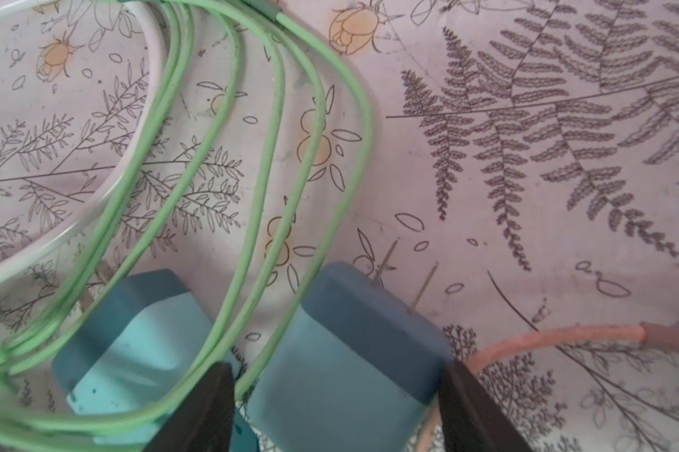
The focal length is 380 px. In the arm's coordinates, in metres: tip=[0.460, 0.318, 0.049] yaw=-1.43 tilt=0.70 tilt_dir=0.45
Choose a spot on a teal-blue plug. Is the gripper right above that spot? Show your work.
Teal-blue plug: at (345, 395)
Where the gripper would land: (342, 382)
Gap right in the image ≈ 0.001 m
Gap up in the image ≈ -0.002 m
Image right, in the arm's axes = (cos(yaw), sin(yaw)) = (cos(-1.43), sin(-1.43)) = (0.140, -0.990)
Image up, in the arm's axes = (-sin(yaw), cos(yaw)) = (0.990, 0.140)
Move = gap right × image right + gap up × image up = 0.001 × (0.140, -0.990) + (-0.002) × (0.990, 0.140) = (-0.002, -0.001) m
New position = tip + move = (0.460, 0.318) + (-0.002, -0.001) = (0.458, 0.317) m
Distance to move = √((-0.002)² + (-0.001)²) = 0.002 m
Lined up (within 0.02 m)? 0.002 < 0.02, so yes
